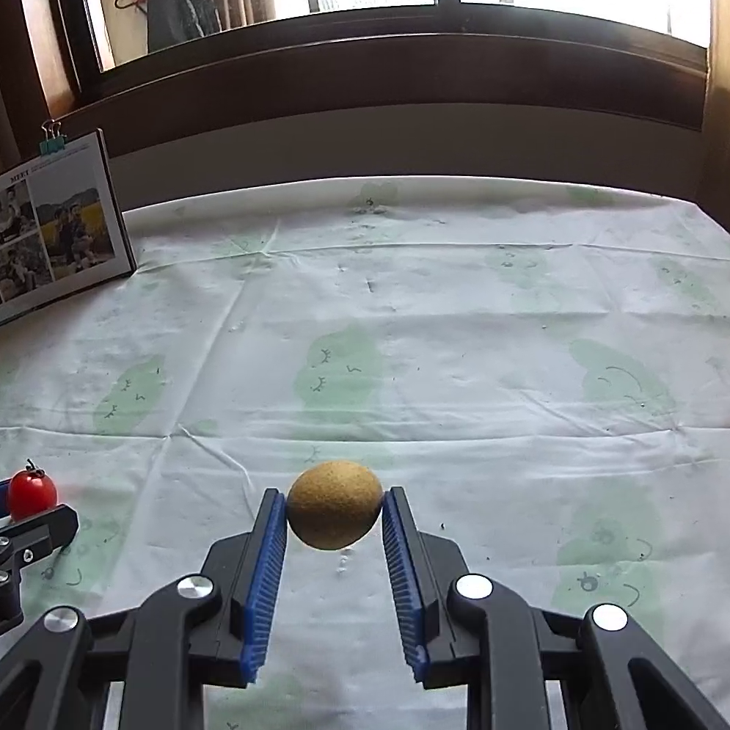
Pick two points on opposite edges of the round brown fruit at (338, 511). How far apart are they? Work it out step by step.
Actual span ≈ 2.4 cm
Edges: (315, 465), (354, 542)
Span in the image = √((354 - 315)² + (542 - 465)²) = 86 px
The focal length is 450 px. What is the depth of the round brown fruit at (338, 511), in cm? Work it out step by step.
Distance from the camera = focal length × actual span / span in the image = 450 × 2.4 / 86 = 12.6 cm
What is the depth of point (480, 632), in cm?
6.7
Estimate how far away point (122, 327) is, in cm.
30.4
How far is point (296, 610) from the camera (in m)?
0.14
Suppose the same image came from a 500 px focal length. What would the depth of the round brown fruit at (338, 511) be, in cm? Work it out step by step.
Distance from the camera = focal length × actual span / span in the image = 500 × 2.4 / 86 = 14.0 cm
